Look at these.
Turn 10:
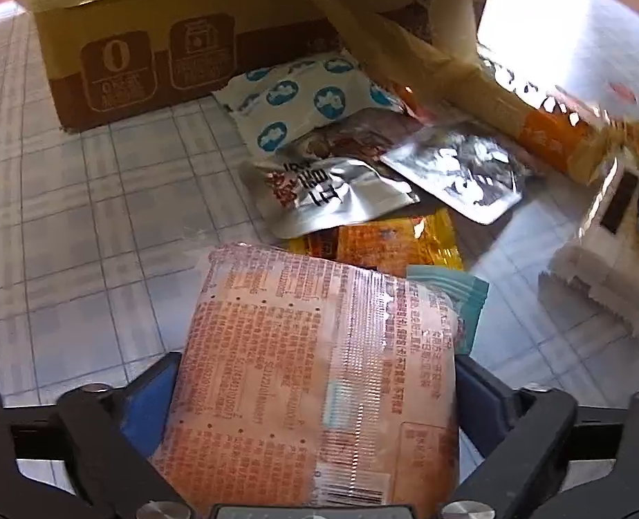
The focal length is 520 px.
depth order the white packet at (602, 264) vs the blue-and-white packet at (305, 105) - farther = the blue-and-white packet
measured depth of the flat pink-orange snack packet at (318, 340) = 12 centimetres
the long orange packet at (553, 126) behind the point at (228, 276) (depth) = 13 centimetres
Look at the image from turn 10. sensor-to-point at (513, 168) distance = 26 centimetres
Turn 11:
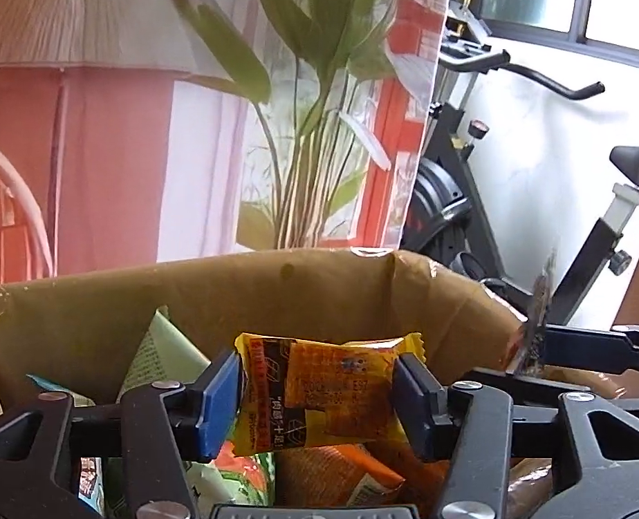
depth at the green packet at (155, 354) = 26 centimetres
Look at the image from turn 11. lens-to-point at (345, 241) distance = 68 centimetres
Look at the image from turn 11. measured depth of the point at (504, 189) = 151 centimetres
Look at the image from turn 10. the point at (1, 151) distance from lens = 24 centimetres
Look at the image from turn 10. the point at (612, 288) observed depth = 21 centimetres
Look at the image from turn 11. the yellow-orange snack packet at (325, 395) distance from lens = 14 centimetres
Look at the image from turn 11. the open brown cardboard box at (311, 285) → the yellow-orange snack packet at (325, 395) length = 20 centimetres
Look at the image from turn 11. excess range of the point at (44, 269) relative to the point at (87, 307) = 16 centimetres
